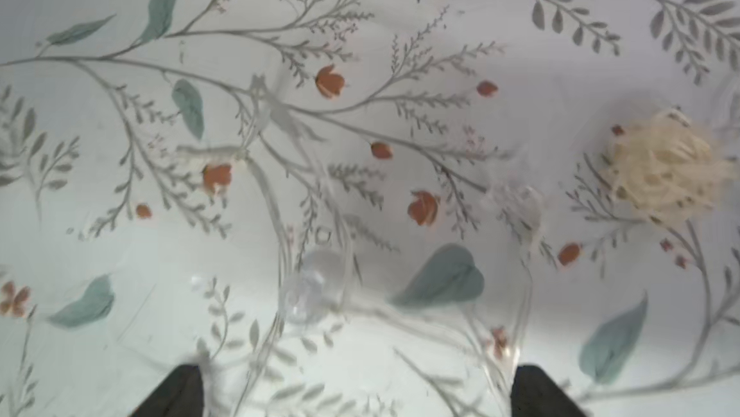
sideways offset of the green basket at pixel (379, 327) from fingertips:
No green basket in this image.
